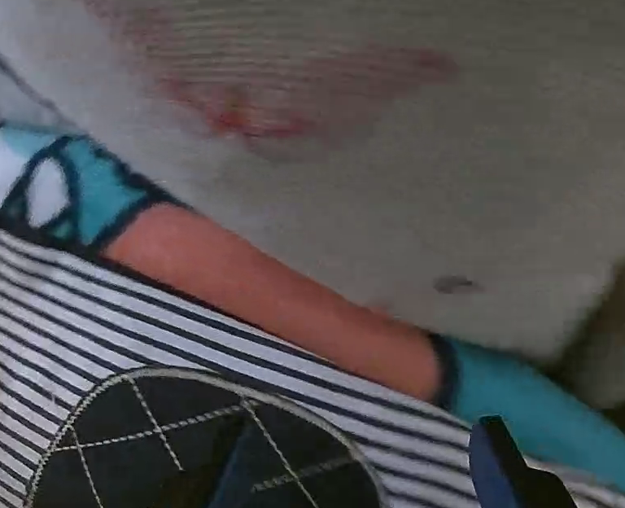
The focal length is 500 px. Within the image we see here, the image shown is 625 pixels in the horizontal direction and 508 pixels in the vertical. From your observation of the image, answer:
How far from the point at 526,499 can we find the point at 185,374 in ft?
0.374

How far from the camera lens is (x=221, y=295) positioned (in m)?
0.172

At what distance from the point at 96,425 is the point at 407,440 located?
10.2 cm

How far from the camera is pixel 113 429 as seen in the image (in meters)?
0.148

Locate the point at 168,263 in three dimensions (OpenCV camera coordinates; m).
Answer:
(-0.053, 0.003, 0.179)

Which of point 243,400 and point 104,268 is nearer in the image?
point 243,400

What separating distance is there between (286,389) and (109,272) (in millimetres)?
81

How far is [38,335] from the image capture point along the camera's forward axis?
16.7 centimetres

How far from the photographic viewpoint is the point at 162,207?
0.629 feet

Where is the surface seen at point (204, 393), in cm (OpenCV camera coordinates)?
(-3.5, 4.4, 15.3)

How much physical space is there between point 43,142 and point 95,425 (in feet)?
0.463

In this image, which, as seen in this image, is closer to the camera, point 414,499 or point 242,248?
point 414,499

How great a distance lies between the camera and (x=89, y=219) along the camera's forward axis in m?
0.191

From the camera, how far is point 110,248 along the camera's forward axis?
183mm

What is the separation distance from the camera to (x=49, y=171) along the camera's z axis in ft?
0.673

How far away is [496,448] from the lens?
0.300 feet

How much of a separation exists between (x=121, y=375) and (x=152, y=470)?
0.034m

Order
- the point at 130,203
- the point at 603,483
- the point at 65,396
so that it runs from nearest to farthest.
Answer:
the point at 603,483 → the point at 65,396 → the point at 130,203

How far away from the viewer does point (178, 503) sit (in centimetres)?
8.1

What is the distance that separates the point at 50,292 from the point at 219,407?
3.30 inches

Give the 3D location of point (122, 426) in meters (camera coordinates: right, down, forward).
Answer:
(-0.063, 0.055, 0.149)

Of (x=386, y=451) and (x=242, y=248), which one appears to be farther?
(x=242, y=248)

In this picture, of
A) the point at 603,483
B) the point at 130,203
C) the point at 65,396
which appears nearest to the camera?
the point at 603,483
